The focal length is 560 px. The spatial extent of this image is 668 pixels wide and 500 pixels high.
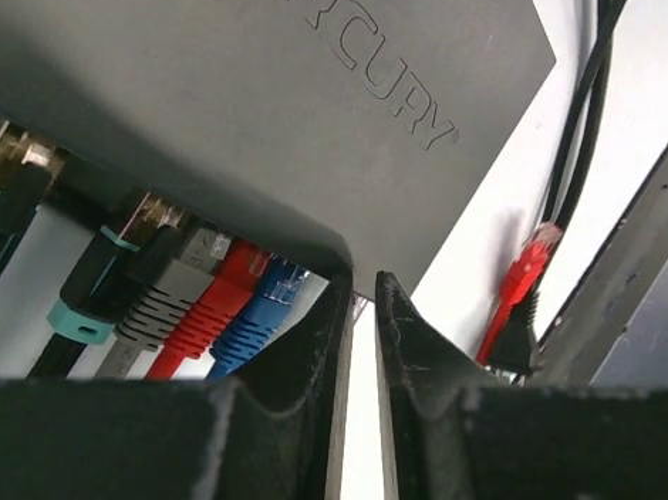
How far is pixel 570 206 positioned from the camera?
26.9 centimetres

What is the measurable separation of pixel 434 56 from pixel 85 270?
9.4cm

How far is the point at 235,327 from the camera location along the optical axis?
0.145m

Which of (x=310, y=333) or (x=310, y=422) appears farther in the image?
(x=310, y=333)

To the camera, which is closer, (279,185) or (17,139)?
(17,139)

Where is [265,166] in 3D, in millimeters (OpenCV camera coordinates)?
(-14, -18, 118)

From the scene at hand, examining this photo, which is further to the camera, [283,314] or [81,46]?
[283,314]

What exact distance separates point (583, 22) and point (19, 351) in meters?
0.233

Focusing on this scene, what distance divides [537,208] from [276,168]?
18.1 centimetres

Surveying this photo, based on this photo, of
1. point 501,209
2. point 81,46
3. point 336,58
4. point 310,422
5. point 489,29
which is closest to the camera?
point 310,422

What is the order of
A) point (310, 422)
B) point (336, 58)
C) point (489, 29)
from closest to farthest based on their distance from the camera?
point (310, 422) → point (336, 58) → point (489, 29)

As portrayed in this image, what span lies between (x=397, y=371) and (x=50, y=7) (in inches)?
2.92

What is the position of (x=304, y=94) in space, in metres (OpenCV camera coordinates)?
(-0.006, -0.033, 0.116)

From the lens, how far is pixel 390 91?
0.429 feet

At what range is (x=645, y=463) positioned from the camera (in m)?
0.031

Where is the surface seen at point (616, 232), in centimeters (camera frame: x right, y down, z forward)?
(18.0, -1.1, 34.3)

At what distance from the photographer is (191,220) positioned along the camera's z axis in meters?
0.121

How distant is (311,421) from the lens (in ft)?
0.212

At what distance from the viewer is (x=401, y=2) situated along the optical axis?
0.121 m

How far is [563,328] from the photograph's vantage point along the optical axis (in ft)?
1.123

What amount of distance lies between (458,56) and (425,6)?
0.065ft

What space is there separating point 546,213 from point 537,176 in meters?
0.023

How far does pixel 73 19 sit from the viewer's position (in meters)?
0.083
